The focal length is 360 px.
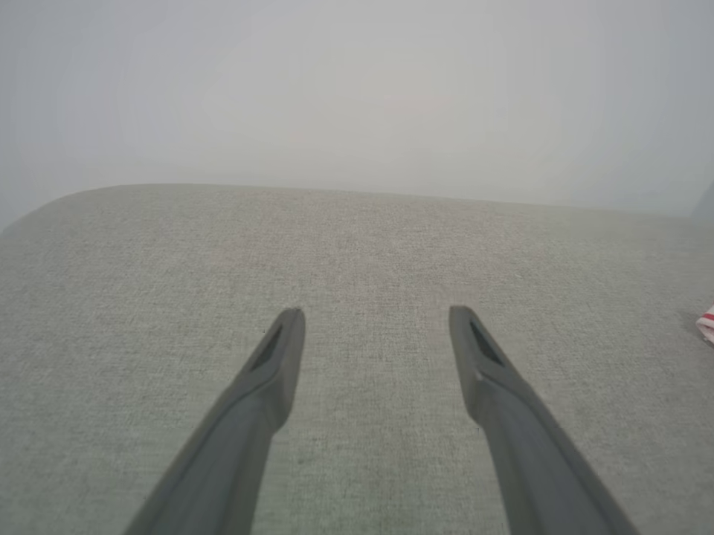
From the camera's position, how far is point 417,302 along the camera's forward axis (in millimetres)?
238

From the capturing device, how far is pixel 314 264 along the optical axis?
0.27 m

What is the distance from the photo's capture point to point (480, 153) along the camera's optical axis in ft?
1.91

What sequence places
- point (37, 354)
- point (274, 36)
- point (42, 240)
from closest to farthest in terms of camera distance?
1. point (37, 354)
2. point (42, 240)
3. point (274, 36)

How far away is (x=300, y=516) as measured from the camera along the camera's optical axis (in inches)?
5.58

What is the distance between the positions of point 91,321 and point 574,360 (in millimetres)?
291

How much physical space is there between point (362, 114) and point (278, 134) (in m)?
0.13

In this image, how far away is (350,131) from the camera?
57.0cm

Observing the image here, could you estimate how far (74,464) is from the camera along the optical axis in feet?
0.51

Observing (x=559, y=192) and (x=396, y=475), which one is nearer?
(x=396, y=475)

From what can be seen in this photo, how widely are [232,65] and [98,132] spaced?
0.24 meters

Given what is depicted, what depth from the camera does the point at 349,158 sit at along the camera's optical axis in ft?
1.95

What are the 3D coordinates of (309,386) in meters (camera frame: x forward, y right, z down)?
(0.188, -0.025, 0.061)

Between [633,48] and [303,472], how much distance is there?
26.46 inches

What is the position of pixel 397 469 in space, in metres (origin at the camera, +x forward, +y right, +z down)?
(0.155, 0.018, 0.090)

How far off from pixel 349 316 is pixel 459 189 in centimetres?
46.1

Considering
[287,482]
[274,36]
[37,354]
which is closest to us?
[287,482]

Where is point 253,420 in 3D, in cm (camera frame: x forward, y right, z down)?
(7.2, -2.0, 3.0)

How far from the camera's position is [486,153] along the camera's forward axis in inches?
22.96

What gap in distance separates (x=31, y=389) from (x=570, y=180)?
71.3 centimetres

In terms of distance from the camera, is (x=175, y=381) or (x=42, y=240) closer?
(x=175, y=381)

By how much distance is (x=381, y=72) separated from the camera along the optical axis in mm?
523

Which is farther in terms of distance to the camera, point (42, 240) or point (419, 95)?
point (419, 95)
